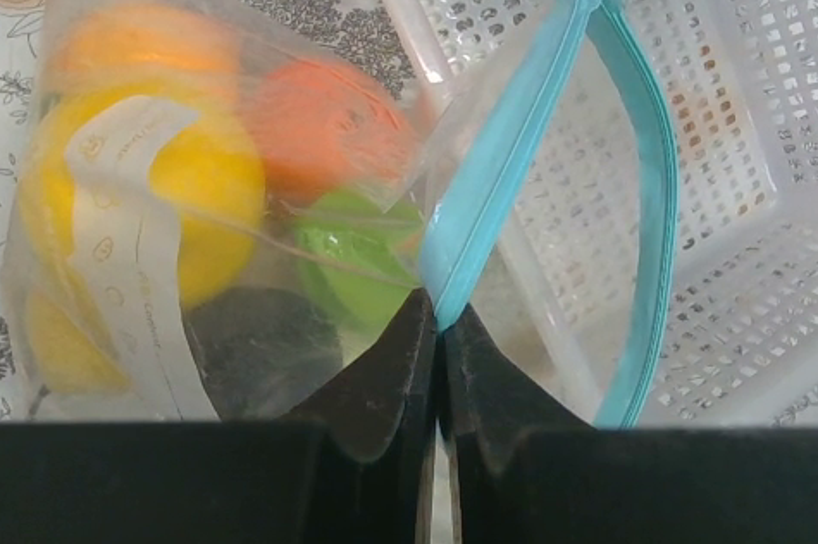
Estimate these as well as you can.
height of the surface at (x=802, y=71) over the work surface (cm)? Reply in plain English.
Its height is 3.8 centimetres.
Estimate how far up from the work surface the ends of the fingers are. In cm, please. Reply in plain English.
The tips are 21.5 centimetres up.
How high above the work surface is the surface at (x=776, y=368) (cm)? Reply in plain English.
It's 9.4 centimetres up.
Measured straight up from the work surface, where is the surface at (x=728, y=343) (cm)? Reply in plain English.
It's 6.3 centimetres up.
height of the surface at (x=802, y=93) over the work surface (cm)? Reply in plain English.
It's 3.4 centimetres up.
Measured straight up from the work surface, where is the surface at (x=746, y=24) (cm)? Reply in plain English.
It's 1.8 centimetres up.
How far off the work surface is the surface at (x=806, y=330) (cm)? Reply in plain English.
Its height is 8.3 centimetres.
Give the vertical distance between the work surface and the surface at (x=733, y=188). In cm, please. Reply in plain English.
It's 0.0 centimetres up.
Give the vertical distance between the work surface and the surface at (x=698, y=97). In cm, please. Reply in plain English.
It's 0.0 centimetres up.
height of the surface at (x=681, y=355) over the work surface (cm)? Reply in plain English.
It's 5.4 centimetres up.
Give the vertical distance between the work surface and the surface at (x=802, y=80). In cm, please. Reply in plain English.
Its height is 3.7 centimetres.
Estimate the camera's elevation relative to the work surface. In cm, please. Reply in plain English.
The camera is at 35.5 centimetres.
